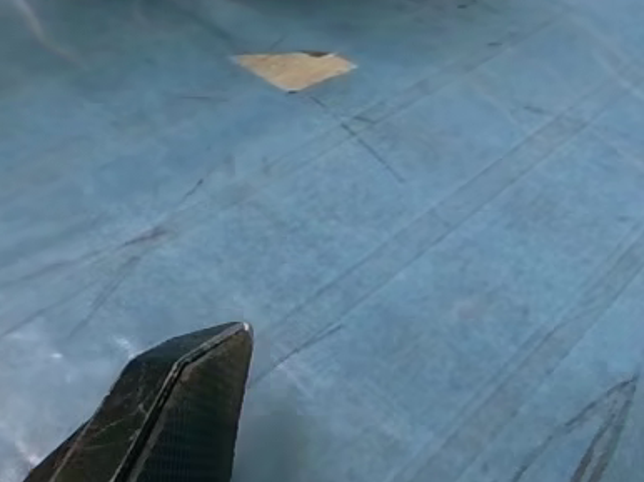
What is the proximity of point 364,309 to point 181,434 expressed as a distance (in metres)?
0.063

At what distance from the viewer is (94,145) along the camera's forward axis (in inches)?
6.70

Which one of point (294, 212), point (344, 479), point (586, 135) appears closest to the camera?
point (344, 479)

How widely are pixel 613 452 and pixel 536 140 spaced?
0.305 feet

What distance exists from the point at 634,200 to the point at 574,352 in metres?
0.055

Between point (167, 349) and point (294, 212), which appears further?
point (294, 212)

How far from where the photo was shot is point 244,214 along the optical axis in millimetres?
153

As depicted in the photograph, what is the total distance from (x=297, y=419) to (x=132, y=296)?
0.143 ft

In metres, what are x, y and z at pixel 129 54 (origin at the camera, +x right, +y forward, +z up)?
(-0.055, 0.202, 0.054)

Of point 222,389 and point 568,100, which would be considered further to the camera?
point 568,100

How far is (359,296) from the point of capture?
13.6 cm

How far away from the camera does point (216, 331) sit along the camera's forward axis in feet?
0.322

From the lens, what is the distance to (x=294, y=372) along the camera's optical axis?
0.401 feet

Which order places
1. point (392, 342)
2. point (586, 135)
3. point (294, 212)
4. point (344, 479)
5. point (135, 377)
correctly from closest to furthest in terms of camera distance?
point (135, 377) < point (344, 479) < point (392, 342) < point (294, 212) < point (586, 135)

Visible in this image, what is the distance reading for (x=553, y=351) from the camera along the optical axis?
0.125 m

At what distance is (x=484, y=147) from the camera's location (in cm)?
17.3

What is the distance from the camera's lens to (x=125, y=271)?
0.140m

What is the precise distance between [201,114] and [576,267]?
104 millimetres

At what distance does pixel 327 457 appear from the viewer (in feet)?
0.358

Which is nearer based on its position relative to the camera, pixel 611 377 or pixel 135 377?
pixel 135 377

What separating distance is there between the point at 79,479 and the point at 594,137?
159 mm

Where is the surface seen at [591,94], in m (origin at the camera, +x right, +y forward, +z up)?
(0.081, 0.193, 0.044)

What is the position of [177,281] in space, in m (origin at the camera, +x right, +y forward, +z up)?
(-0.029, 0.138, -0.009)
